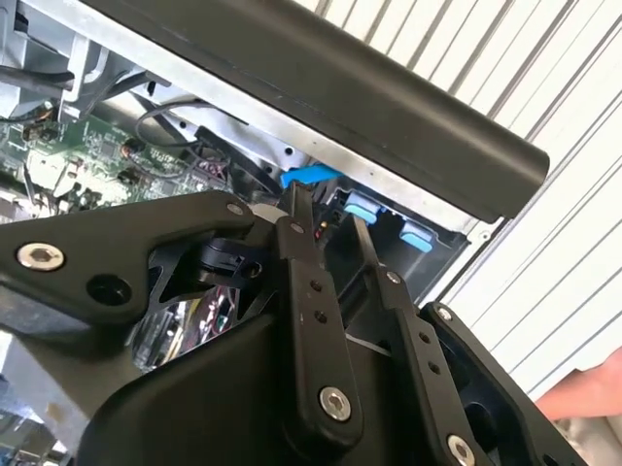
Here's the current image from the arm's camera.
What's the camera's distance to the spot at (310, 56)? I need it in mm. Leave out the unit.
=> 150
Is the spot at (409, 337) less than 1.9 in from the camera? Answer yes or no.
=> no
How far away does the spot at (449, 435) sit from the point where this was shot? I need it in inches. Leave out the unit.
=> 2.7
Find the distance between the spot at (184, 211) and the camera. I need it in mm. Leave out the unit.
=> 100
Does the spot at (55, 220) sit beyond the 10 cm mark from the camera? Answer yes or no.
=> no
